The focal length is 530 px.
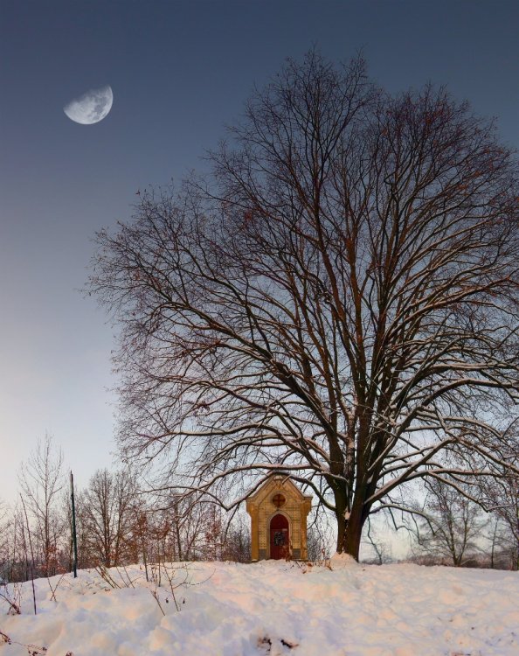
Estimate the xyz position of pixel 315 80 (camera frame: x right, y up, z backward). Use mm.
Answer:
(1168, 5117, -10992)

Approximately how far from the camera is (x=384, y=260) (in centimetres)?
1147

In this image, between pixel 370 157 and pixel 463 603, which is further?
pixel 370 157

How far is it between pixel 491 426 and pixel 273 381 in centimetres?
412

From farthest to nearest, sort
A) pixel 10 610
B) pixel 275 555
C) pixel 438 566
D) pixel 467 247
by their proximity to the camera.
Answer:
pixel 275 555
pixel 467 247
pixel 438 566
pixel 10 610

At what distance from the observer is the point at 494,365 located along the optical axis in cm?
909

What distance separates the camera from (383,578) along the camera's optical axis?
7484mm

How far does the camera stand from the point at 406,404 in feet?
37.0

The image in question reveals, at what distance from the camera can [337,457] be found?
1030cm

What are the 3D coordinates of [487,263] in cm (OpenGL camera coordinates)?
(448, 126, -1041)

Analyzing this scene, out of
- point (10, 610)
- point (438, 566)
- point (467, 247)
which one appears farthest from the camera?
point (467, 247)

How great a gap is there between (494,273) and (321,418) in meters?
4.41

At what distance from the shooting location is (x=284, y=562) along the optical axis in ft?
30.7

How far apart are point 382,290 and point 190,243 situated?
405 centimetres

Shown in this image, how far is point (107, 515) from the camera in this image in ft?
99.3

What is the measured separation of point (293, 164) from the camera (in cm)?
1123

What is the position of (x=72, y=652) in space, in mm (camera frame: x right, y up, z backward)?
(-1689, -2939, -4801)

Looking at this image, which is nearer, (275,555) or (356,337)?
(356,337)

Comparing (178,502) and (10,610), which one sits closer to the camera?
(10,610)

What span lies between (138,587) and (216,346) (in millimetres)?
4722

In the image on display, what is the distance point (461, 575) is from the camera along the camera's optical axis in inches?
309

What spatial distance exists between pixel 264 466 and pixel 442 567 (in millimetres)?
3419

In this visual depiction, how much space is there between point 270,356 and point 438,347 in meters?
3.08
